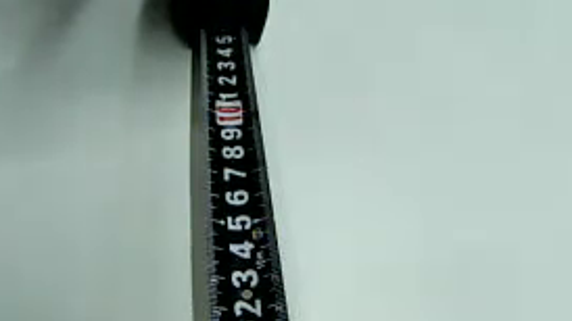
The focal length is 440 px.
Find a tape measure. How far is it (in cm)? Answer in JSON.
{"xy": [245, 284], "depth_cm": 12.3}
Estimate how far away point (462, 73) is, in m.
0.23
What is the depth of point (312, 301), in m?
0.14
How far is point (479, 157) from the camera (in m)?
0.19
